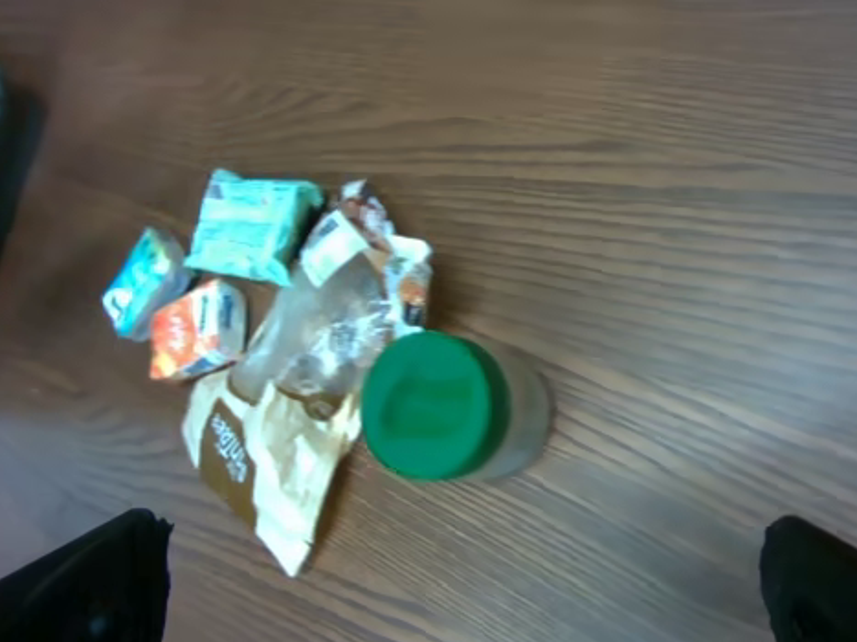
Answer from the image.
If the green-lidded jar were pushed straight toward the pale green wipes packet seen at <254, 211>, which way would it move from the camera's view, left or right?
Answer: left
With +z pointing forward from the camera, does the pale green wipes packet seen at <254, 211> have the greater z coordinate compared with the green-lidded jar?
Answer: yes
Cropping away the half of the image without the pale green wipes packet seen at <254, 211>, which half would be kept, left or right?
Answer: left
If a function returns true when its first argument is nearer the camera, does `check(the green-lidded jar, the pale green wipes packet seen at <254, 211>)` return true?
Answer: yes
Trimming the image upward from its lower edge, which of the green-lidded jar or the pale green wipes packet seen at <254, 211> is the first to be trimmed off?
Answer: the green-lidded jar
